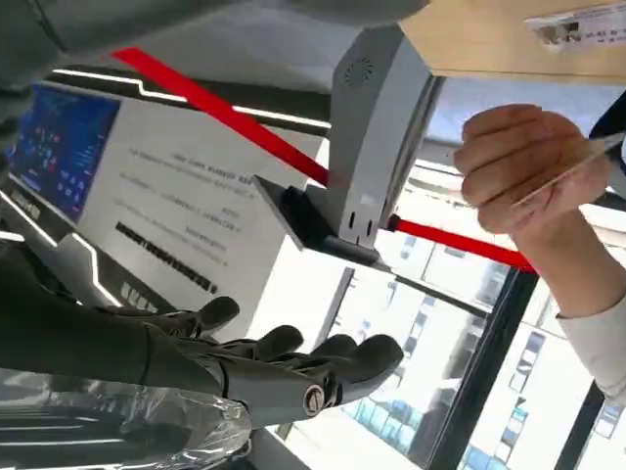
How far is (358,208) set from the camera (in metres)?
1.24

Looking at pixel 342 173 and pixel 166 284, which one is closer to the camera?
pixel 342 173

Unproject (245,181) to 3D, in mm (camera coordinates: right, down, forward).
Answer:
(-571, -443, 3497)

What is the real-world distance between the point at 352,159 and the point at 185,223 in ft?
9.30

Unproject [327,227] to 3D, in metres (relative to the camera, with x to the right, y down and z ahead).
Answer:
(0.036, -0.020, 1.176)

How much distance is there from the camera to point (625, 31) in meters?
0.35

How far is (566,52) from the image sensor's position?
401 millimetres

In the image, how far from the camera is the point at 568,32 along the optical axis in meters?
0.37

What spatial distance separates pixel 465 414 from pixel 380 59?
9.105ft

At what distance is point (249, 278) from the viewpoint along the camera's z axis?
3248 millimetres

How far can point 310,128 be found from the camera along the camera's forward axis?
3315 millimetres

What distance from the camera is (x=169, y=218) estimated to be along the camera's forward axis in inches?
151.25

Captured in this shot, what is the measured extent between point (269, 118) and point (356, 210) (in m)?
2.52

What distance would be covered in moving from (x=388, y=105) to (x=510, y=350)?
249.8cm

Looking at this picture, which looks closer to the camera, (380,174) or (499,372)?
(380,174)

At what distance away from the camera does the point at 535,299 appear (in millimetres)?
3097

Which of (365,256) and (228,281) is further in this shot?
(228,281)
